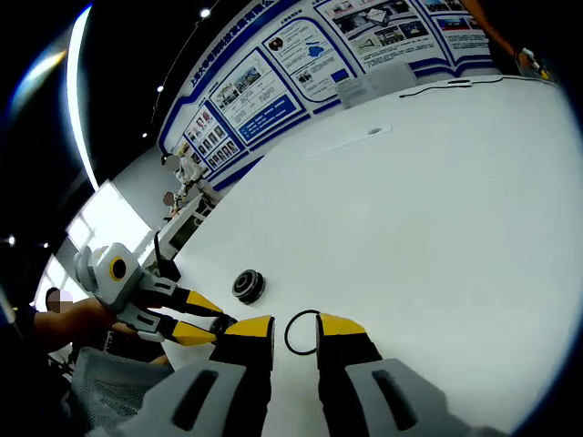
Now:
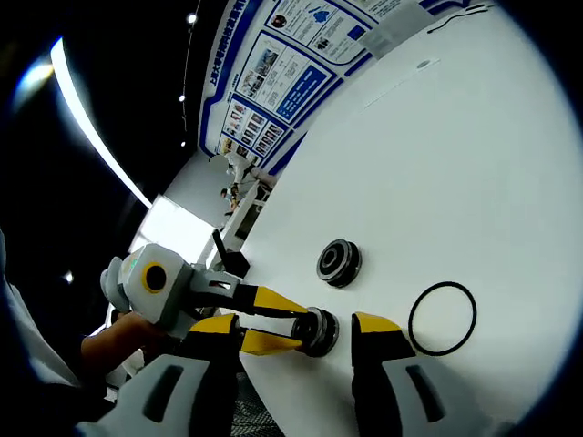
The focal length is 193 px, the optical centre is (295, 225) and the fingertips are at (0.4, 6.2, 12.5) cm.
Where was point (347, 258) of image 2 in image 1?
[253, 283]
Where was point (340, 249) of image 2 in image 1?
[249, 277]
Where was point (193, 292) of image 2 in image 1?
[141, 289]
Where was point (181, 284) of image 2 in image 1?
[134, 281]
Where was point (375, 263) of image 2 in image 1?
[273, 291]
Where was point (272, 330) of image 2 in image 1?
[196, 324]
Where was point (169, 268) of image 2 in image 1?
[129, 264]
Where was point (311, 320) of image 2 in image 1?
[222, 321]
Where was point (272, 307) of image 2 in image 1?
[201, 305]
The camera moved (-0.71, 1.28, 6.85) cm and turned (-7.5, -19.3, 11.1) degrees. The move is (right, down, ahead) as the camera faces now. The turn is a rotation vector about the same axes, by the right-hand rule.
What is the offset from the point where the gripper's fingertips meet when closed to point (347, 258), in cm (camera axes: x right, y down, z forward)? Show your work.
Same point in image 1: (253, 283)
Lens distortion: too large to triangulate
Depth ≈ 15.3 cm
Right of the camera ≈ 4.3 cm
Down from the camera ≈ 2.6 cm
From the fingertips = (right, down, depth) - fingertips = (4.3, 2.6, 15.3) - (0.4, 6.2, 12.5) = (3.9, -3.6, 2.8) cm
Is that point where the fingertips would close? no
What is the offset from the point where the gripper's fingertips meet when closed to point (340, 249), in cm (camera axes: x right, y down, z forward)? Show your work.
Same point in image 1: (249, 277)
Lens distortion: too large to triangulate
Depth ≈ 16.4 cm
Right of the camera = (x - centre x) × depth / focal length = (340 - 295) × 16.4 / 193 = 3.8 cm
Down from the camera = (y - centre y) × depth / focal length = (249 - 225) × 16.4 / 193 = 2.0 cm
From the fingertips = (right, down, depth) - fingertips = (3.8, 2.0, 16.4) - (0.4, 6.2, 12.5) = (3.4, -4.2, 3.9) cm
Is that point where the fingertips would close? no
